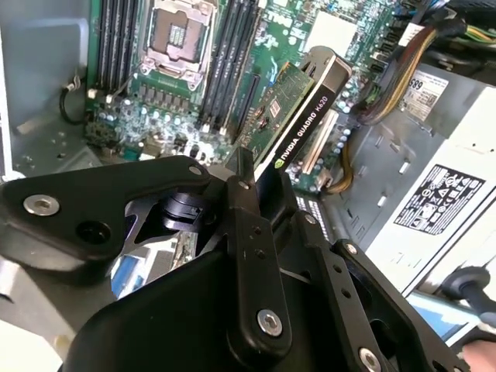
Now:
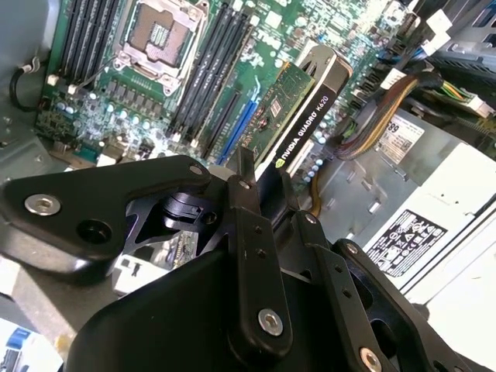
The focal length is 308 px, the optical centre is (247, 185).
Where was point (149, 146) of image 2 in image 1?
[182, 140]
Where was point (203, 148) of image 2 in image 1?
[232, 134]
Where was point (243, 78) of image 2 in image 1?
[260, 61]
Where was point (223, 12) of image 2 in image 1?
[232, 1]
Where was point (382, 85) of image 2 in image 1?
[400, 43]
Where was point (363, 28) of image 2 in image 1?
out of view
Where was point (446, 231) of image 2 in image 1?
[483, 181]
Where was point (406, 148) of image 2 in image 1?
[431, 103]
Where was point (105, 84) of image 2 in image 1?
[137, 89]
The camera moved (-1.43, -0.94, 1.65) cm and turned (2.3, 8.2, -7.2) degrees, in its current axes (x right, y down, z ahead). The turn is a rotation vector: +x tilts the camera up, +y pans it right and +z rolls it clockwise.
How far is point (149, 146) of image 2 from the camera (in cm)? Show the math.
In image 1: (182, 140)
Lens distortion: small
Without the rotation = (182, 140) rotated by (-2.3, -8.2, 7.2) degrees = (141, 140)
Parallax in x = 141 − 149 = -8 px, too small to triangulate
Depth by eye ≈ 36.4 cm
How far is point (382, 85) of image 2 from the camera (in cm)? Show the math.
In image 1: (400, 43)
Lens distortion: small
Without the rotation = (400, 43) rotated by (-2.3, -8.2, 7.2) degrees = (361, 82)
Parallax in x = 361 − 382 = -21 px
Pixels from centre = 361 − 247 = 114 px
Depth = (focal length × move right − pixels from centre × move ahead) ÷ parallax = (308 × (-1.43) − 114 × 1.65) ÷ (-21) = (-440.44 − 188.1) ÷ (-21) = -628.54 ÷ (-21) = 29.9 cm
